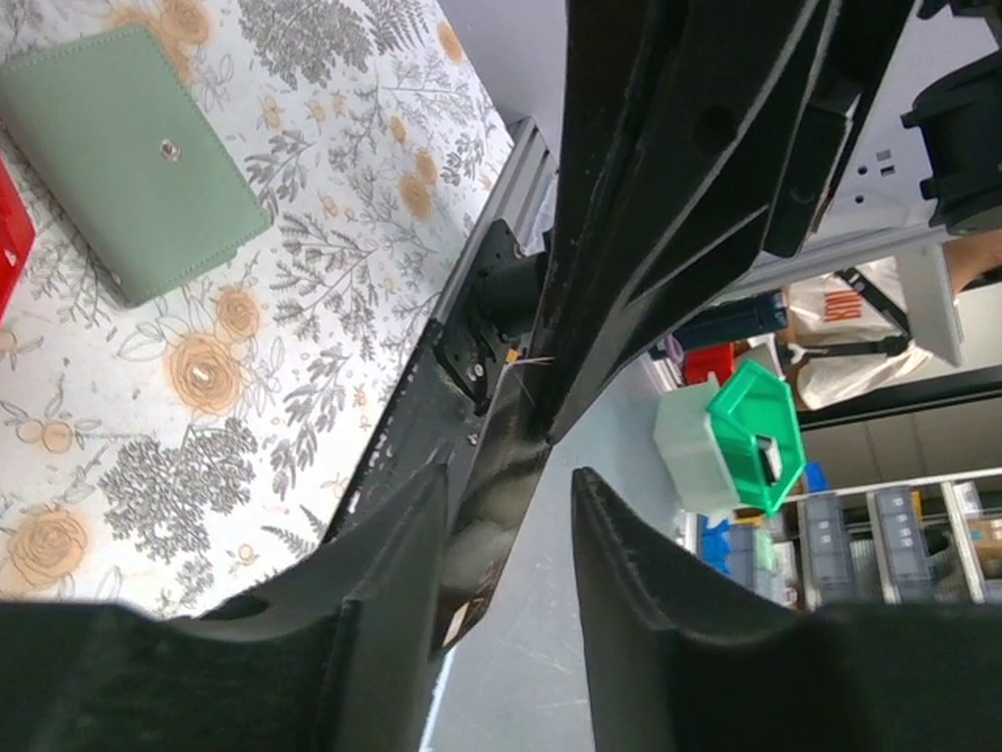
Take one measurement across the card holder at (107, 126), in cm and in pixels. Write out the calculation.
Actual span ≈ 7.5 cm
Opposite edges: (58, 199), (196, 107)
Apparent span = √((196 − 58)² + (199 − 107)²) = 166 px
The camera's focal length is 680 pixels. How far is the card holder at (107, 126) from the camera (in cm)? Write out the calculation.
Depth = focal length × actual span ÷ apparent span = 680 × 7.5 ÷ 166 = 30.7 cm
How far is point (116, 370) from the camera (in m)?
0.30
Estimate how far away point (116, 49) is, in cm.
29.2
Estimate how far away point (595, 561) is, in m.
0.09
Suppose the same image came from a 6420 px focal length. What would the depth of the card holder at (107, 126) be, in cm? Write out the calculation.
Depth = focal length × actual span ÷ apparent span = 6420 × 7.5 ÷ 166 = 290.1 cm
